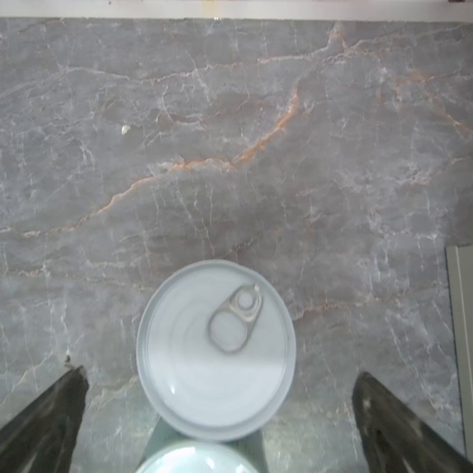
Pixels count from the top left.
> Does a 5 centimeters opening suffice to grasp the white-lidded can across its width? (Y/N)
N
